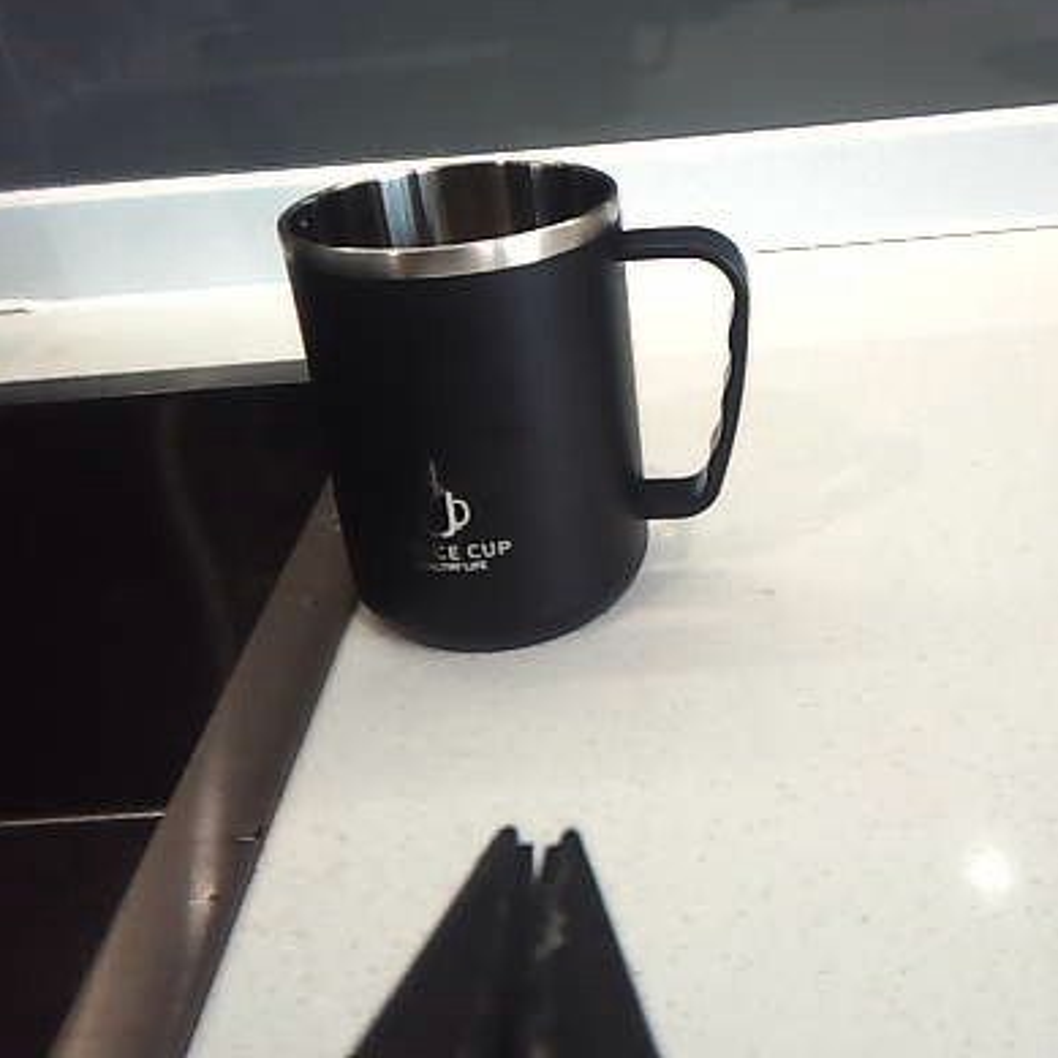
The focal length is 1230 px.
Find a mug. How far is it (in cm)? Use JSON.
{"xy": [461, 289], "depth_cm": 27.6}
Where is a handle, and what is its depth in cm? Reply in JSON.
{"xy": [664, 499], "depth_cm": 33.5}
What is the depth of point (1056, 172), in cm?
59.7
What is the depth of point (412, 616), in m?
0.315
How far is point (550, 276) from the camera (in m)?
0.284
